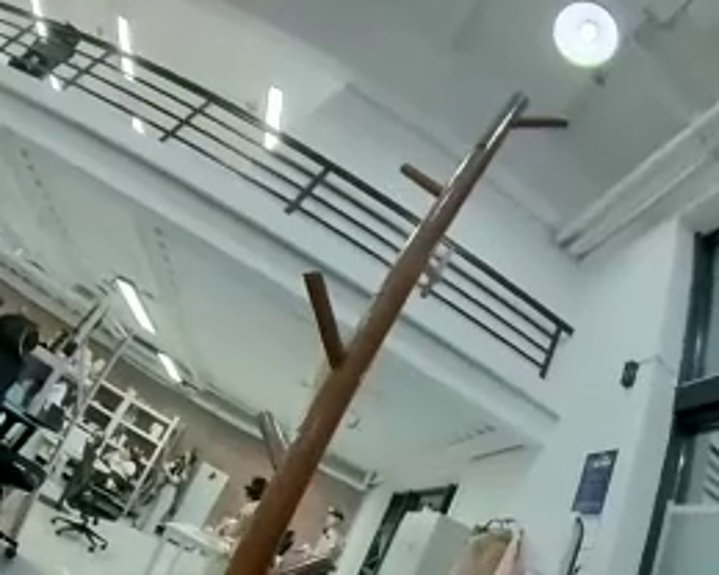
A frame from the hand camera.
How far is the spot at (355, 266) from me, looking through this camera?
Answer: 321.2 cm
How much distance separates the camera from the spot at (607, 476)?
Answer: 198.5 cm
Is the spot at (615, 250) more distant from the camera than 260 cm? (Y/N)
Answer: Y
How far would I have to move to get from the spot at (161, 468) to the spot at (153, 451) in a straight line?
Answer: 26.7 cm
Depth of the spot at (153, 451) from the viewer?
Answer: 553.9 cm
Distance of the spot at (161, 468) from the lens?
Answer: 542.8 cm
